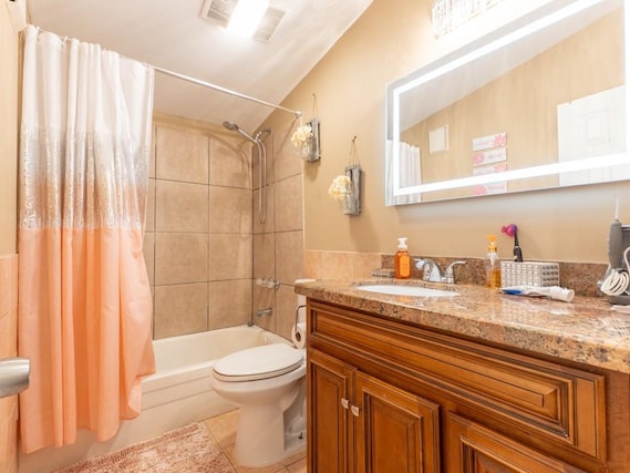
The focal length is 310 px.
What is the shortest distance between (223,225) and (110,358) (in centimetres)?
135

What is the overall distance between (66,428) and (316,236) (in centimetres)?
150

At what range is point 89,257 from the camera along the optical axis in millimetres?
1425

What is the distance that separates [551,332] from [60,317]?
1.70 m

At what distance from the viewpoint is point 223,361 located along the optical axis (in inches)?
63.4

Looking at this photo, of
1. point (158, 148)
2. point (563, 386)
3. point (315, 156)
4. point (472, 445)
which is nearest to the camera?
point (563, 386)

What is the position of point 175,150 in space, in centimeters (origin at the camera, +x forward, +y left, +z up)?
(235, 106, 66)

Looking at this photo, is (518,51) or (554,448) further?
(518,51)

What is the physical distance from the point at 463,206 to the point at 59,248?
1.71m

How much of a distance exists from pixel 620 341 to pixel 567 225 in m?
0.63

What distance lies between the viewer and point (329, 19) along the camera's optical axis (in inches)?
68.1

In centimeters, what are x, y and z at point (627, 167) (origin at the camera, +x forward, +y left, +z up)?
(87, -85, 19)

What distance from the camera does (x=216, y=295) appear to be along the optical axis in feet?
8.25

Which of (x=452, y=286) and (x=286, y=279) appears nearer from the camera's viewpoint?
(x=452, y=286)

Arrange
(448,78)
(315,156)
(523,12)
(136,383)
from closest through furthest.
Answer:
1. (523,12)
2. (448,78)
3. (136,383)
4. (315,156)

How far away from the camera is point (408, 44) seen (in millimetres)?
1437

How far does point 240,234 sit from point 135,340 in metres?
1.30

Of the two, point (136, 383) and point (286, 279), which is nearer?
point (136, 383)

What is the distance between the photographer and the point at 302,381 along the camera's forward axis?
1.69 m

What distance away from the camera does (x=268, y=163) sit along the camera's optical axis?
246 cm

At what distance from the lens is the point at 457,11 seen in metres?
1.24

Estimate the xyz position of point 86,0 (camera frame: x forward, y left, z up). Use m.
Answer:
(1.47, 1.09, 1.13)

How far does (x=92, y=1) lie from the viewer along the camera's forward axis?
4.84 ft
